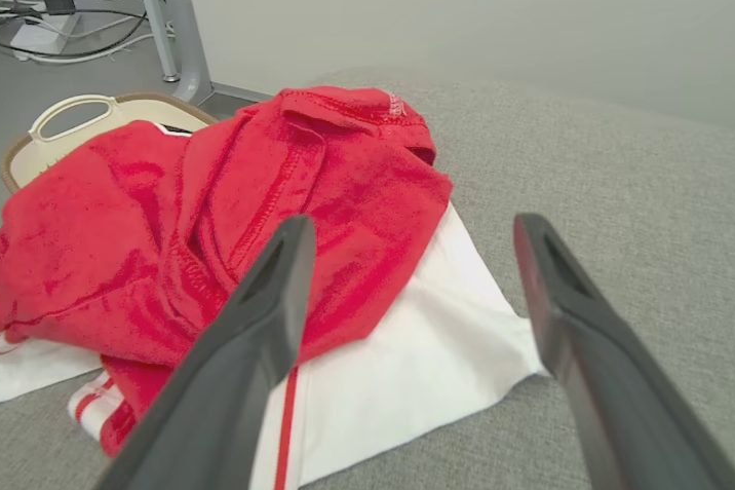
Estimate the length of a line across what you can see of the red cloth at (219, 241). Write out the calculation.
Actual span ≈ 19.5 cm
Edges: (8, 339), (432, 144)
Span in pixels = √((432 - 8)² + (339 - 144)²) = 467 px
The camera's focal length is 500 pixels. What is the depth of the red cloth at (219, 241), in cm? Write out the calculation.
Distance = focal length × actual span / span in pixels = 500 × 19.5 / 467 = 20.9 cm
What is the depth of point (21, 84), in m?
1.032
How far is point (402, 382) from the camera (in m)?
0.198
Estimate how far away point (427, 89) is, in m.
0.394
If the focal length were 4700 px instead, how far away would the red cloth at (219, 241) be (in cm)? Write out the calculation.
Distance = focal length × actual span / span in pixels = 4700 × 19.5 / 467 = 196.3 cm
